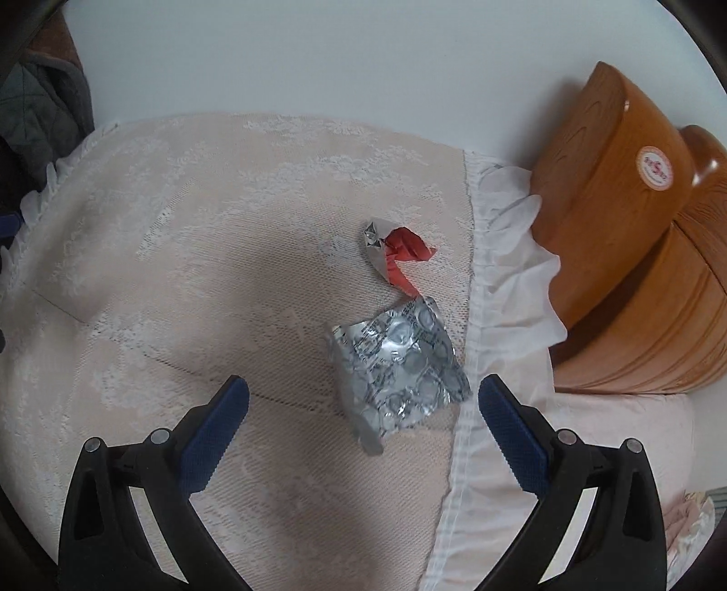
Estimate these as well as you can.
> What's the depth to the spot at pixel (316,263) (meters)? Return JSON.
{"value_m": 0.195}
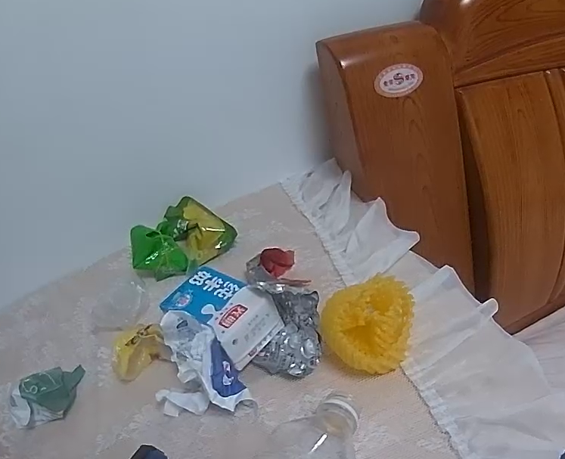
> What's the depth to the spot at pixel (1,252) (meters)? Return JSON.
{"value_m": 0.551}
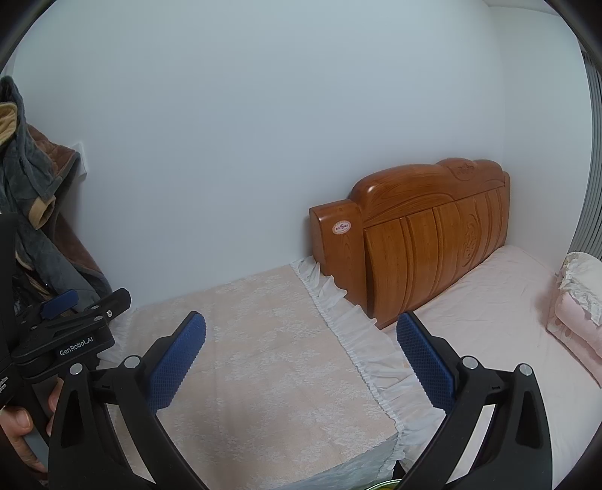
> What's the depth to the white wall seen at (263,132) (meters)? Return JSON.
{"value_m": 0.544}
